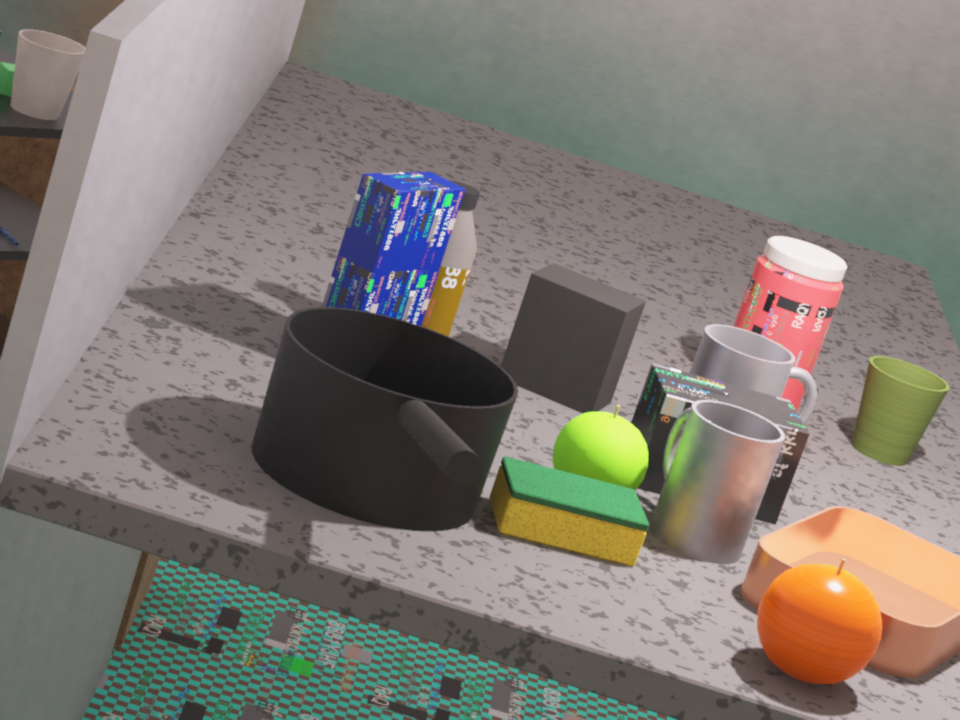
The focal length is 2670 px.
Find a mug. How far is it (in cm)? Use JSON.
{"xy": [714, 480], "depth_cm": 193.5}
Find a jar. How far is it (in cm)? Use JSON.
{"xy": [793, 301], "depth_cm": 231.7}
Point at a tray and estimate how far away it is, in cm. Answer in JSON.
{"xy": [890, 573], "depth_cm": 204.1}
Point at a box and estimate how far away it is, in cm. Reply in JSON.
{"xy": [394, 244], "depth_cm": 205.5}
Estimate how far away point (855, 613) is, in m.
1.76
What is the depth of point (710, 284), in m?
2.73
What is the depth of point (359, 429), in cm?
179.9
